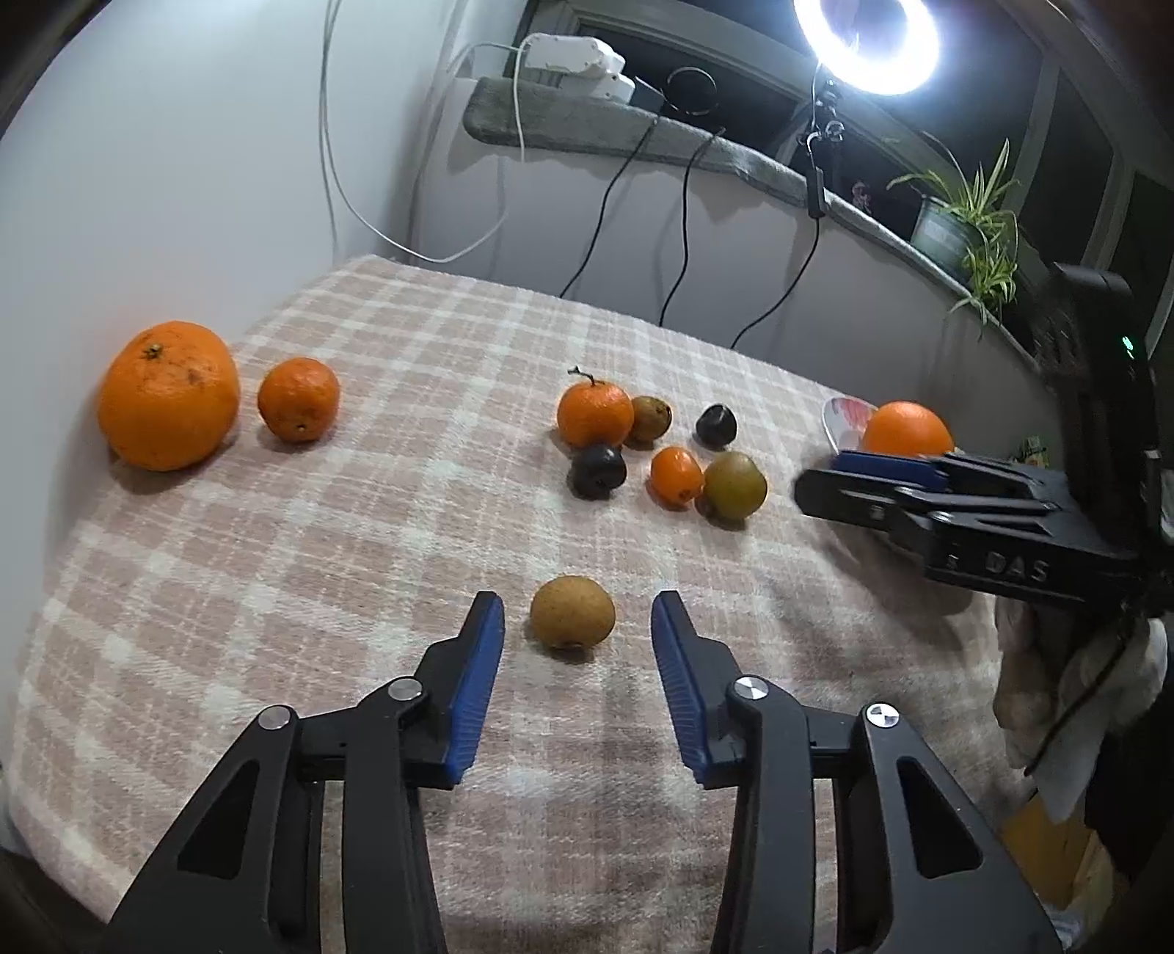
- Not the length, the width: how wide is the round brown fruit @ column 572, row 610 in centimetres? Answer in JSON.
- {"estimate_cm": 2.7}
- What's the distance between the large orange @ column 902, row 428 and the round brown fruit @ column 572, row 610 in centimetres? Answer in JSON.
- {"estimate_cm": 26.9}
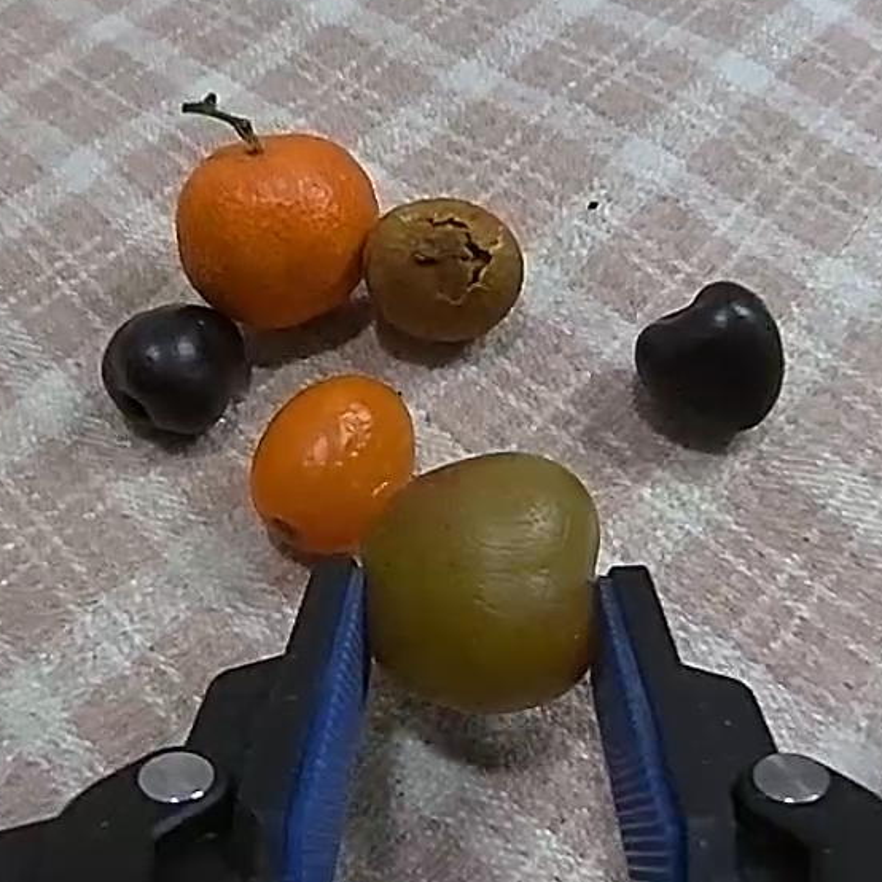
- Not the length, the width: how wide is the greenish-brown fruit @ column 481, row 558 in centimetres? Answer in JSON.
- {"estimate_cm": 2.7}
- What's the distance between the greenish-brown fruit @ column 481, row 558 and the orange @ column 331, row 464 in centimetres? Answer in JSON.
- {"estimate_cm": 3.9}
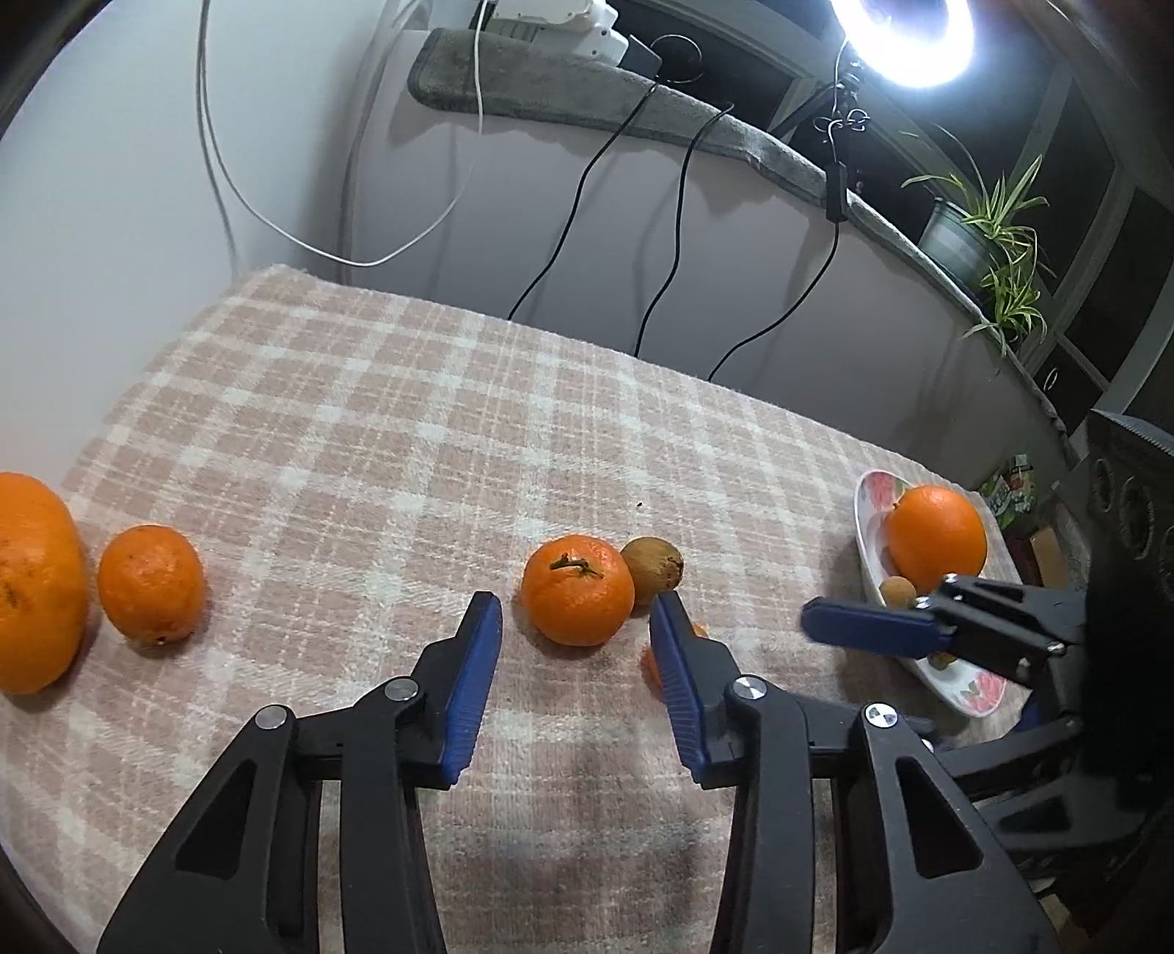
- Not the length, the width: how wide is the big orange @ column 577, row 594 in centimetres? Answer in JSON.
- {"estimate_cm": 3.5}
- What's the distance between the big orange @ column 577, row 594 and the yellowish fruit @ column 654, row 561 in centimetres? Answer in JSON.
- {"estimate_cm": 3.6}
